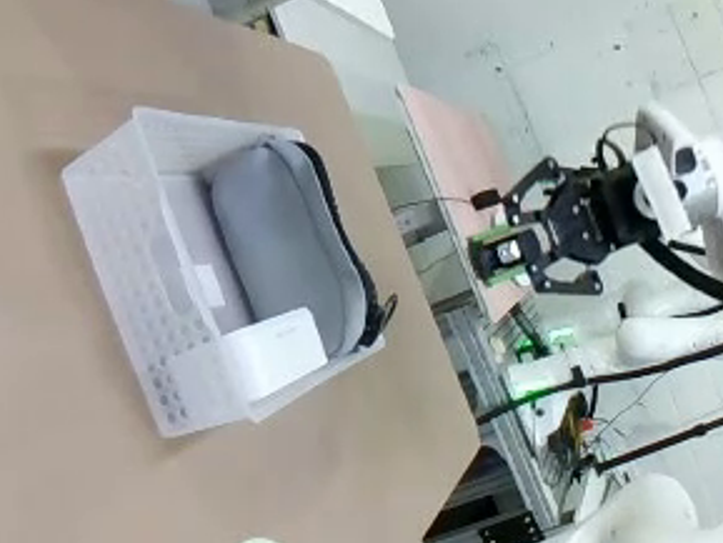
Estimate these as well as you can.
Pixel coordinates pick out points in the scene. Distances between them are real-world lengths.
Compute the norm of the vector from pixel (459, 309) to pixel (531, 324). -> 0.48 metres
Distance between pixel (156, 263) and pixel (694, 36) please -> 2.96 metres
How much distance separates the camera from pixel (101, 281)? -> 0.59 metres
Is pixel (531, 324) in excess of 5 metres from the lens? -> no
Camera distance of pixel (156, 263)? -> 0.57 metres
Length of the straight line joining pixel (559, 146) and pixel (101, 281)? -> 2.90 metres
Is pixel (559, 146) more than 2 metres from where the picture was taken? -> yes
